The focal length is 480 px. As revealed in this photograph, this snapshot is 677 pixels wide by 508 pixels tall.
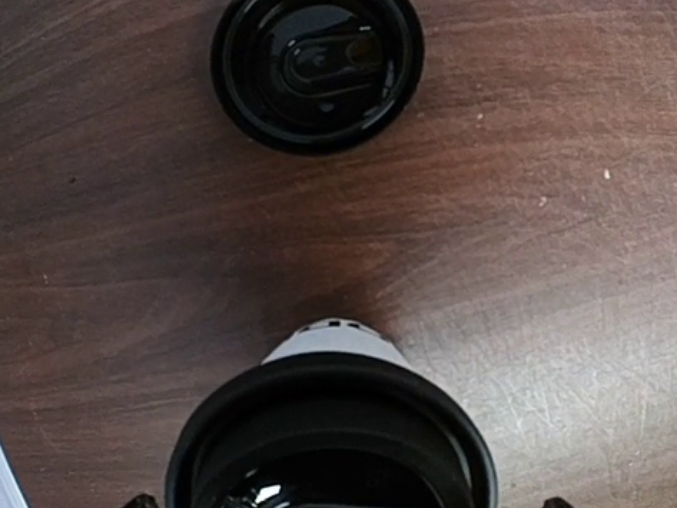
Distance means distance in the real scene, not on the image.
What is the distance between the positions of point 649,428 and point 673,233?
0.111m

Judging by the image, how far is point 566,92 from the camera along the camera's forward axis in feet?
0.688

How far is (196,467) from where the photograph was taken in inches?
4.05

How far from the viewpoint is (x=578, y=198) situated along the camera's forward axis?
0.214m

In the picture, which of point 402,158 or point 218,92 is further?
point 402,158

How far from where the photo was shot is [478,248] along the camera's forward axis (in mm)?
216

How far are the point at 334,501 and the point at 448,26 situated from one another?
8.05 inches

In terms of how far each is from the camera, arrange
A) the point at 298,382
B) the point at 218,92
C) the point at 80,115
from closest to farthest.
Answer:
the point at 298,382, the point at 218,92, the point at 80,115

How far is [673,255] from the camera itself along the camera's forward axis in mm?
215

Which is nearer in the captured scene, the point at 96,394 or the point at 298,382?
the point at 298,382

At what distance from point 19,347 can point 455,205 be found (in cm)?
24.2

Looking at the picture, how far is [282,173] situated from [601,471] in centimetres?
23.6

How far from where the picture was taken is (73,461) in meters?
0.228

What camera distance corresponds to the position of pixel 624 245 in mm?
215

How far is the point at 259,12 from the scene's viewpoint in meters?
0.191

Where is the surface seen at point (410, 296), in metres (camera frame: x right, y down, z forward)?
(0.033, 0.020, 0.219)

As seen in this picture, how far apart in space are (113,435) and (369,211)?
0.178 meters

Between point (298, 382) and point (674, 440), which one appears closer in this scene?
point (298, 382)

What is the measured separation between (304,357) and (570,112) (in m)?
0.183

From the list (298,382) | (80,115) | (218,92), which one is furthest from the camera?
(80,115)

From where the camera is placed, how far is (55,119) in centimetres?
21.4

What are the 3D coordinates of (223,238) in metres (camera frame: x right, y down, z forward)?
(-0.053, -0.007, 0.217)

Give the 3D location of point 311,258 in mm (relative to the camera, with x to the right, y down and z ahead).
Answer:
(-12, 2, 218)
